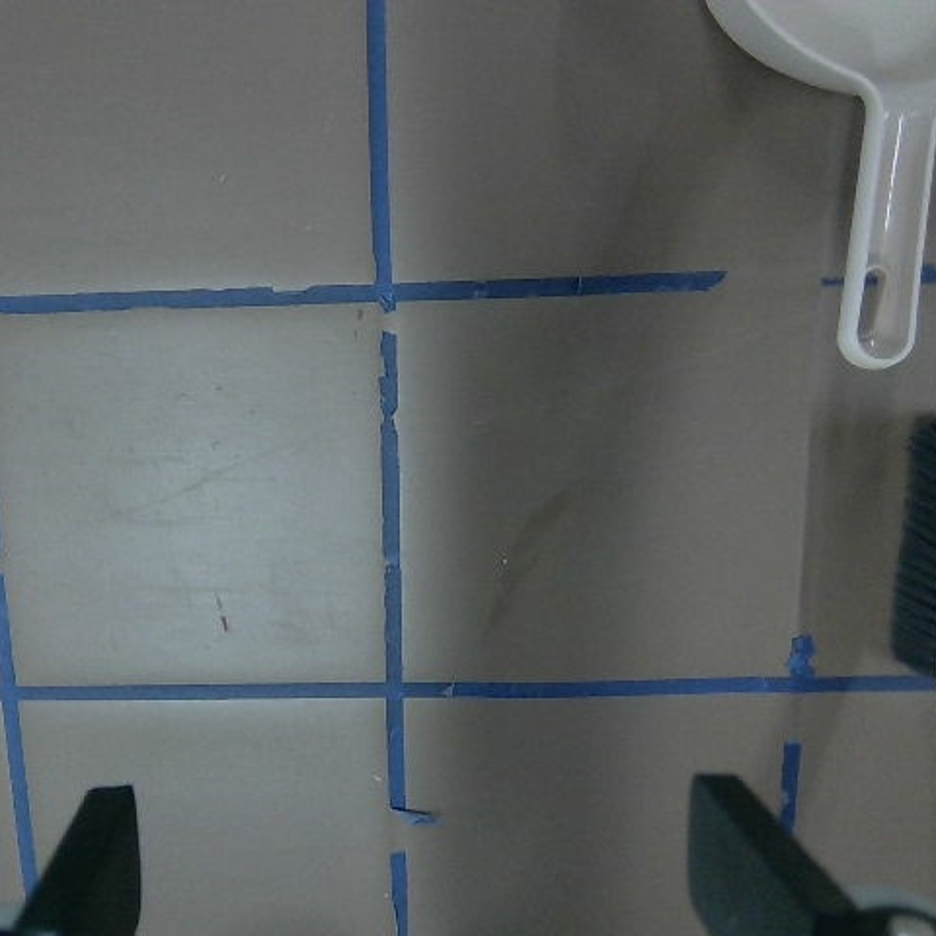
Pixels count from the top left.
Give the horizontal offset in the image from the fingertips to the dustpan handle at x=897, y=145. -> Right: 0.243 m.
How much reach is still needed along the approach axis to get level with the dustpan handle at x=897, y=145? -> About 0.281 m.
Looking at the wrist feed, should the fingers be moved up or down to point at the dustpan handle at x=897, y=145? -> Up.
